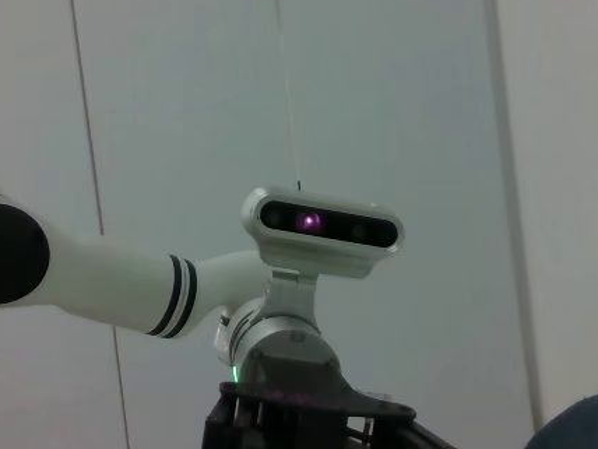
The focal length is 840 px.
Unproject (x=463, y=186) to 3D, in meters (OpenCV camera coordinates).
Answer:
(0.287, -0.066, 1.484)

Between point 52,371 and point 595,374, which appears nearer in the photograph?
point 595,374

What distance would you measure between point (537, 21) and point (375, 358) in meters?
0.63

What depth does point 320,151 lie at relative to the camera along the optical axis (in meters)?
1.51

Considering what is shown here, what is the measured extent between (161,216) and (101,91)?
0.816ft

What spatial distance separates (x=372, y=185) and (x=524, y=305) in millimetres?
337

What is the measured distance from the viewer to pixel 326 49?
4.904 ft

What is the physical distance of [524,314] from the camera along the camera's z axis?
148.0 centimetres

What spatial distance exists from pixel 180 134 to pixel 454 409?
2.272 ft

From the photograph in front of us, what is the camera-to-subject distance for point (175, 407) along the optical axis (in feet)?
5.11

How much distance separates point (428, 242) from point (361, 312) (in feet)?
0.57

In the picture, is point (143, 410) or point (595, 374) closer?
point (595, 374)

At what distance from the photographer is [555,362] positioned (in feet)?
4.50

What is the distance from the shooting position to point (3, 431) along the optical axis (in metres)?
1.58

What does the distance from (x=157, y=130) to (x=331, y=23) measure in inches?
14.40

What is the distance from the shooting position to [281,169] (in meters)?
1.52

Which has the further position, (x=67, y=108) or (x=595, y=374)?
(x=67, y=108)

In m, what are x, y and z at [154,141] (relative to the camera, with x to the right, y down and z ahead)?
(-0.262, -0.149, 1.535)

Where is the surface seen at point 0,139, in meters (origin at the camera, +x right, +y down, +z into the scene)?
(-0.546, -0.156, 1.558)

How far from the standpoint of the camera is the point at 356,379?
151.7cm

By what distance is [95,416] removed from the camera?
156.9cm
